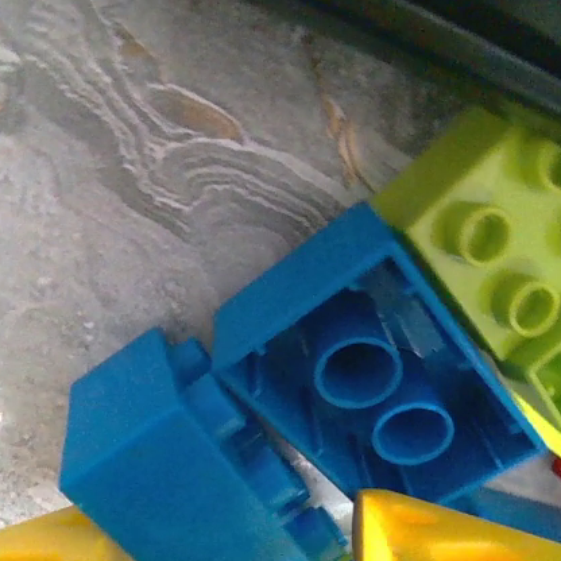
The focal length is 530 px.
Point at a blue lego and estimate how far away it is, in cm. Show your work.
Location: (382, 360)
Endpoints: (277, 266), (449, 499)
Span in the image = sqrt((449 - 277)^2 + (499 - 266)^2) = 290 px
Actual span: about 4.7 cm
Distance from the camera = focal length * actual span / span in the image = 530 * 4.7 / 290 = 8.6 cm
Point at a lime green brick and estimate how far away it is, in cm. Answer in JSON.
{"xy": [517, 221], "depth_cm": 8.3}
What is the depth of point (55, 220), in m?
0.087
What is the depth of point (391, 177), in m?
0.097
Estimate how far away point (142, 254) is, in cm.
9.2
